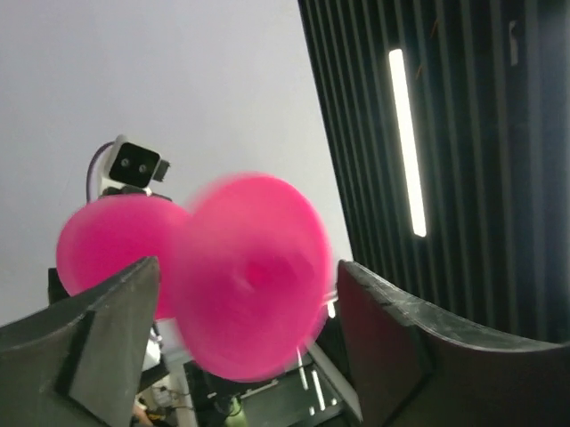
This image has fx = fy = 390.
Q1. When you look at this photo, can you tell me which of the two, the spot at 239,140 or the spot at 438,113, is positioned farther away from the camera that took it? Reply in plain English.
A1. It would be the spot at 438,113.

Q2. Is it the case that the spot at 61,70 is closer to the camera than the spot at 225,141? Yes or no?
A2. Yes

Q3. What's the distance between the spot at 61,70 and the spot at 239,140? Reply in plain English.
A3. Approximately 374 millimeters.

